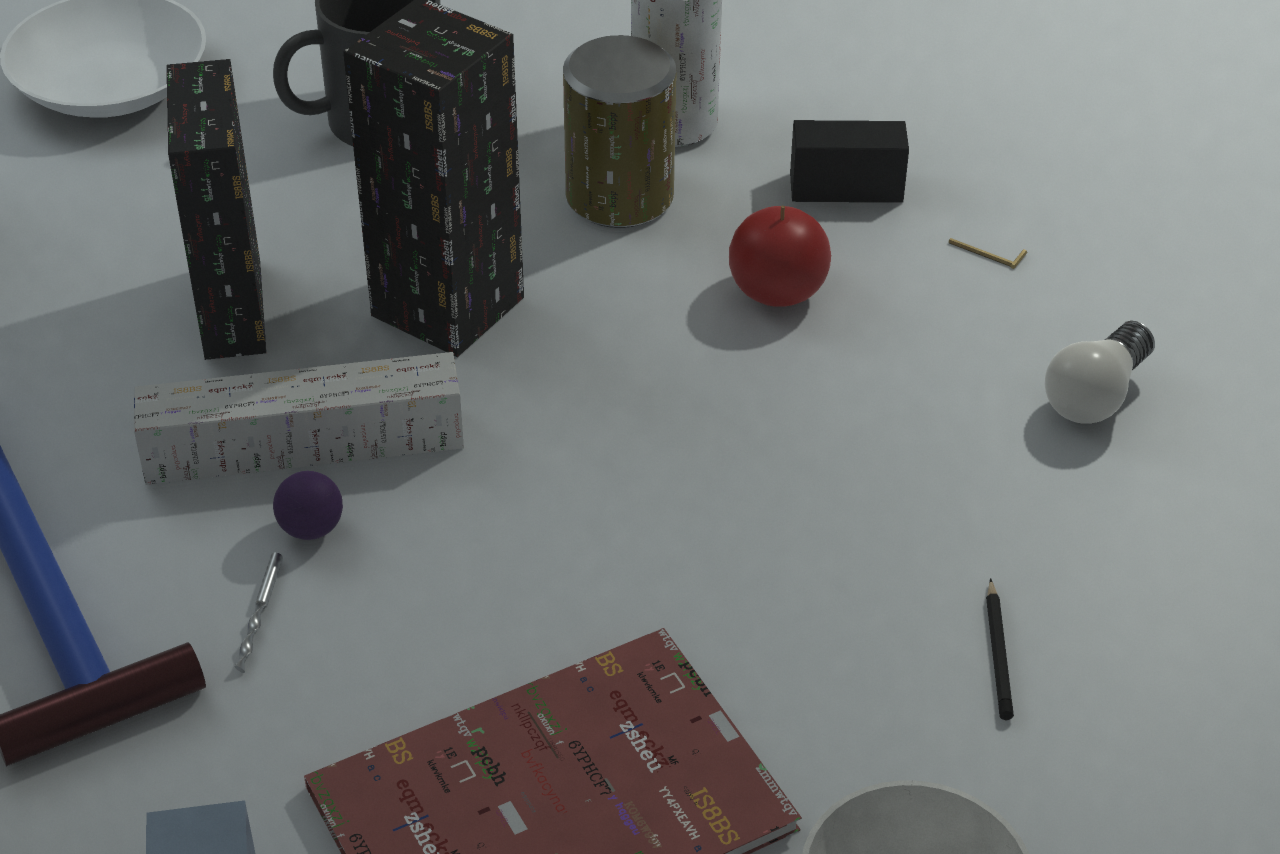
Query: Depth reading at the hex key @ x=988, y=254?
a. 7.6 feet
b. 4.8 feet
c. 12.0 feet
Result: b. 4.8 feet
Query: The pencil @ x=999, y=654 to the hex key @ x=988, y=254, how far?
a. 2.9 feet
b. 1.2 feet
c. 1.8 feet
d. 0.7 feet
Result: b. 1.2 feet
Query: Give an estimate of the distance between the box @ x=215, y=207 and the can @ x=619, y=130.
a. 0.9 feet
b. 0.5 feet
Result: a. 0.9 feet
Query: How much distance lies between the spot at x=725, y=718 and the spot at x=446, y=209, point to point?
a. 1.2 feet
b. 1.9 feet
Result: a. 1.2 feet
Query: From the camera, how far is the box @ x=215, y=207?
a. 4.3 feet
b. 6.2 feet
c. 2.9 feet
Result: a. 4.3 feet
Query: Need depth of the can @ x=619, y=130 from the camera.
a. 9.1 feet
b. 4.7 feet
Result: b. 4.7 feet
Query: How far apart are the spot at x=895, y=772 and the spot at x=649, y=719 in real space, point to point?
a. 0.6 feet
b. 0.4 feet
c. 0.3 feet
Result: b. 0.4 feet
Query: Guess how far the pencil @ x=999, y=654 is from the lens.
a. 2.4 feet
b. 3.9 feet
c. 1.5 feet
d. 0.9 feet
Result: b. 3.9 feet
